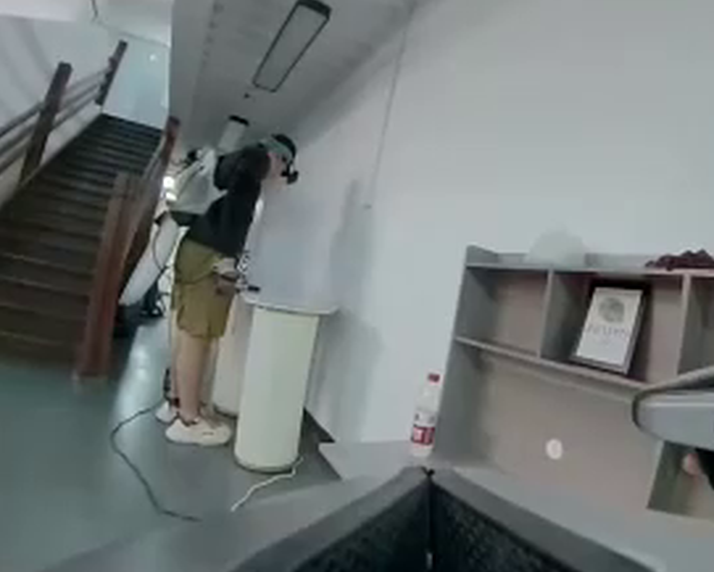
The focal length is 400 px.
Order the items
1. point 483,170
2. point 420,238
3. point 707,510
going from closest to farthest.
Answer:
point 707,510, point 483,170, point 420,238

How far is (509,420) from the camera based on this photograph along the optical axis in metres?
0.984

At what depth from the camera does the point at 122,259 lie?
2301 millimetres

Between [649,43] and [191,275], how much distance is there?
186.9 centimetres

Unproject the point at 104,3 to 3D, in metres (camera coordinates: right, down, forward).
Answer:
(-3.939, -4.154, 4.816)

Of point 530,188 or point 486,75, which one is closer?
point 530,188

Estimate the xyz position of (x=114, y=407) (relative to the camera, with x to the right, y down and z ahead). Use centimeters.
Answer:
(-125.8, 61.9, 189.4)

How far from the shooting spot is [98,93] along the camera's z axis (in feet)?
15.897

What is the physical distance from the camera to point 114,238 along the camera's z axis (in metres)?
2.228

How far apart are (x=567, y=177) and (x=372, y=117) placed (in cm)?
151.8

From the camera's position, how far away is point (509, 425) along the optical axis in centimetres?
98.0

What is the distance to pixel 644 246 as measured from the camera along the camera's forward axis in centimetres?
73.2

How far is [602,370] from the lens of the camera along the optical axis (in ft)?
2.381

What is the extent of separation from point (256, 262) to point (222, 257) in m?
2.576

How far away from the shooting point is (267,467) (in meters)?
1.611

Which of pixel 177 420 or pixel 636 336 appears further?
pixel 177 420

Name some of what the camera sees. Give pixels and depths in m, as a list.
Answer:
- staircase (46, 243): 2.866 m

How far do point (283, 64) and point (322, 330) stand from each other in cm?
172.3
